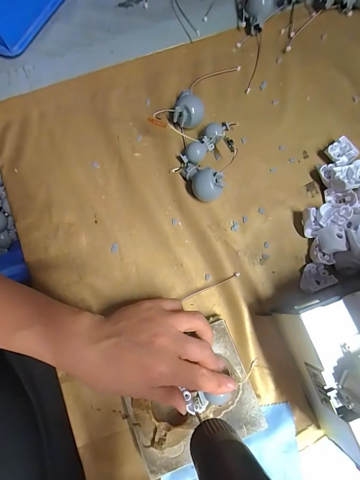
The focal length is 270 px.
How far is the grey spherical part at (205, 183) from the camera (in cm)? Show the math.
Edges: (207, 167), (207, 202)
Actual size: about 4.0 cm
Size in the image = 202 - 167 = 35 px
Depth = focal length * actual size / size in the image = 270 * 4.0 / 35 = 30.9 cm
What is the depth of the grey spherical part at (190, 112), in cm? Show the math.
Edges: (188, 90), (188, 129)
Actual size: about 4.9 cm
Size in the image = 129 - 90 = 39 px
Depth = focal length * actual size / size in the image = 270 * 4.9 / 39 = 33.9 cm
